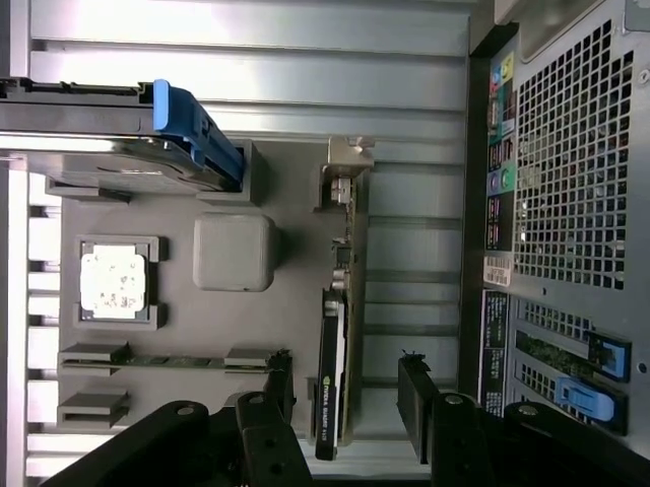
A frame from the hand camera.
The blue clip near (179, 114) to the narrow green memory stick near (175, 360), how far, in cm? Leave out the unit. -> 19.7
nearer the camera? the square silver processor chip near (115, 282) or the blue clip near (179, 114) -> blue clip
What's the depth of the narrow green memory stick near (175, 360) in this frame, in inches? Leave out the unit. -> 10.8
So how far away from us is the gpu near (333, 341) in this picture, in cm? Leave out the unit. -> 21.5
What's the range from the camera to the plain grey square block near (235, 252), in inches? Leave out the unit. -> 5.7
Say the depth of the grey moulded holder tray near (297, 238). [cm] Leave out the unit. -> 28.7
